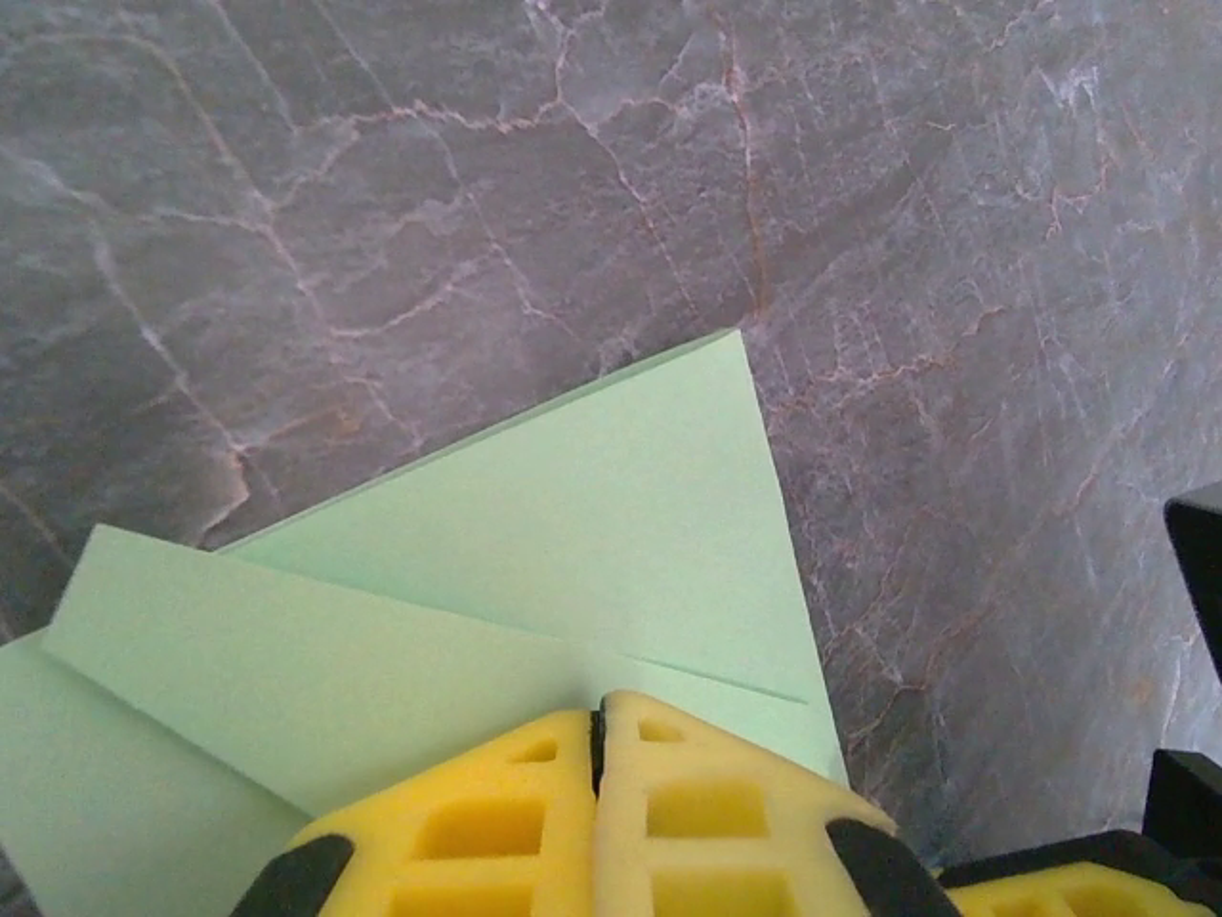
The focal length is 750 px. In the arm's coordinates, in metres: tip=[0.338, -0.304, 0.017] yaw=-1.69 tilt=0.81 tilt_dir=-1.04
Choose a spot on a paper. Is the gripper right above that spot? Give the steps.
Paper: pixel (575, 537)
Where the gripper would land: (592, 730)
Gap right in the image ≈ -0.004 m
Gap up in the image ≈ 0.026 m
Image right, in the arm's axes = (cos(yaw), sin(yaw)) = (cos(-1.69), sin(-1.69)) = (-0.119, -0.993)
Image up, in the arm's axes = (-sin(yaw), cos(yaw)) = (0.993, -0.119)
Move = gap right * image right + gap up * image up = -0.004 * (-0.119, -0.993) + 0.026 * (0.993, -0.119) = (0.026, 0.001) m
New position = tip + move = (0.338, -0.304) + (0.026, 0.001) = (0.364, -0.303) m
Length of the move = sqrt(0.026^2 + 0.001^2) = 0.026 m
Lined up (within 0.02 m)? 0.026 >= 0.02, so no
